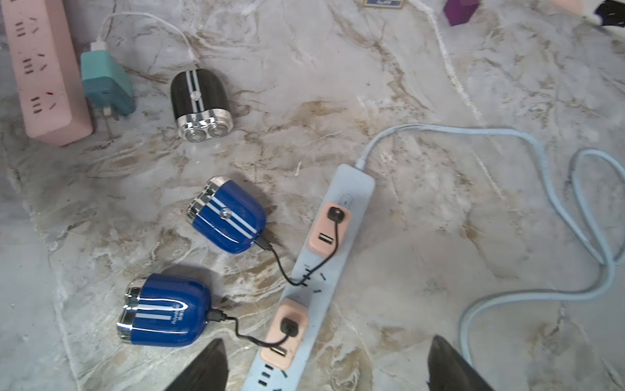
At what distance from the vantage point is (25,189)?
0.284 meters

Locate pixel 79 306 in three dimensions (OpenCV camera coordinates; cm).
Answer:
(-22.0, 9.9, 26.1)

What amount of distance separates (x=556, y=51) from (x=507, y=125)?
0.154 m

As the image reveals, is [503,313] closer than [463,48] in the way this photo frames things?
Yes

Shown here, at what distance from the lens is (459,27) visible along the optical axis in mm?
366

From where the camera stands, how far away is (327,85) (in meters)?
0.331

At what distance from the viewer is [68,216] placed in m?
0.279

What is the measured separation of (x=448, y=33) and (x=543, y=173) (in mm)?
216

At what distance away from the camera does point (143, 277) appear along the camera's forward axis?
270mm

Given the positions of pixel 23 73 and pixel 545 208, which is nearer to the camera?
pixel 23 73

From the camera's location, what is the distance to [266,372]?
9.03 inches

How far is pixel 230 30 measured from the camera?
340mm

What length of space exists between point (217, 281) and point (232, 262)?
0.022 metres

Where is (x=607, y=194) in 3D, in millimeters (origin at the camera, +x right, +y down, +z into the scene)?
(388, -2, 320)

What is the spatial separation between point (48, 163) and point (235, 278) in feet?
0.737

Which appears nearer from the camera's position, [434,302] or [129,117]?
[434,302]

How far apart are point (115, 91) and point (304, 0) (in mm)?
249

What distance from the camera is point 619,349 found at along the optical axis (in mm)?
274

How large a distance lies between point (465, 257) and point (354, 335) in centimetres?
15.1

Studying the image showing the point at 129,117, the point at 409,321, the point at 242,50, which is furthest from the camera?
the point at 242,50

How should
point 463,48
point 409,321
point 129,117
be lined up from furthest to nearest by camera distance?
1. point 463,48
2. point 129,117
3. point 409,321

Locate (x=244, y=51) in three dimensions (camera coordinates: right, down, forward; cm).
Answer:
(-8.3, -16.6, 33.5)

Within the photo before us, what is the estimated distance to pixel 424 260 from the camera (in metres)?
0.287
